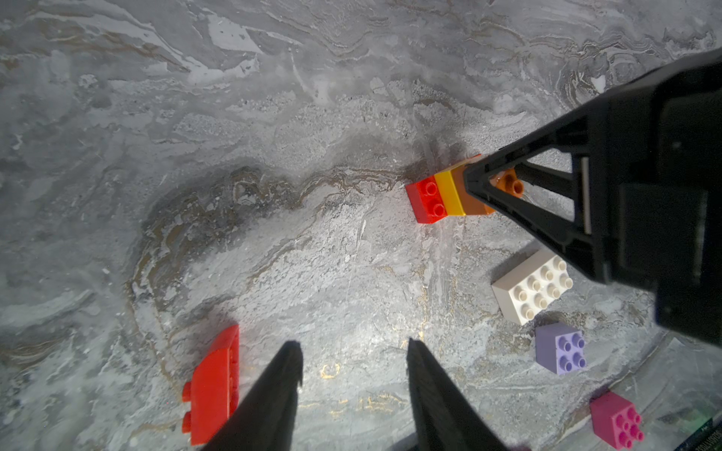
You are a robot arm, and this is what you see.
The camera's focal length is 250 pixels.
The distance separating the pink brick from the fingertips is 31.0 centimeters.
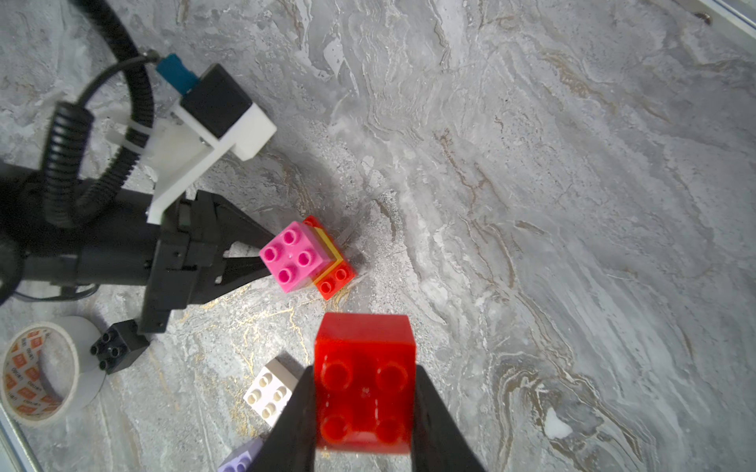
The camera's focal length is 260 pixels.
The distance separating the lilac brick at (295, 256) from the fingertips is 10.6 centimeters.
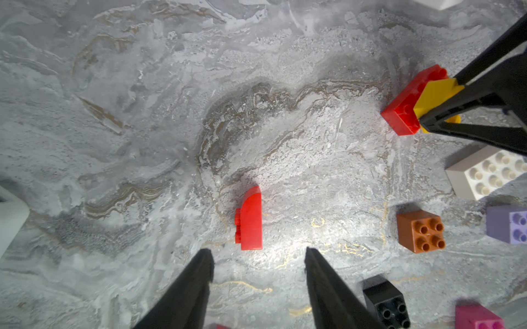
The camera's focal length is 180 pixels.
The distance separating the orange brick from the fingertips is 18.0 centimeters.
